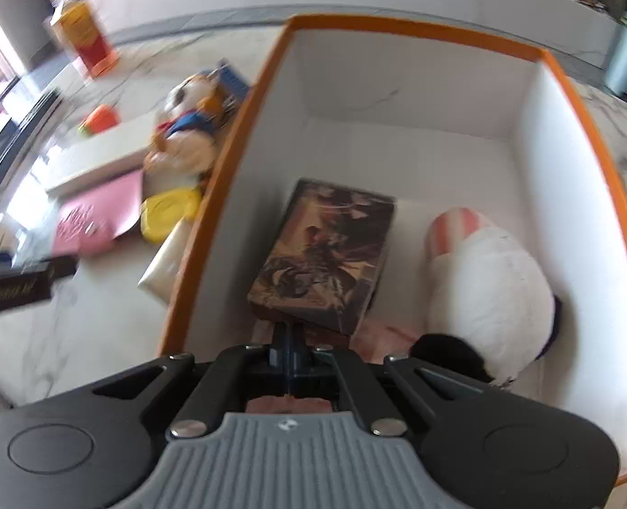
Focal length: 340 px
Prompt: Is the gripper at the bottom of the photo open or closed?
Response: The gripper is closed.

Prompt: How far away does the orange box at <413, 27> sit from the point where this was shot? Round it. Say it as you would aloud.
Response: twenty-one centimetres

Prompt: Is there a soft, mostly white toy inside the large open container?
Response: Yes, a soft, mostly white toy is inside the container.

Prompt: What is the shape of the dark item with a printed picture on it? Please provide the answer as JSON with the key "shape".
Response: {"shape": "rectangular"}

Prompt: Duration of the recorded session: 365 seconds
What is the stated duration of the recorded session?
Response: 365 seconds

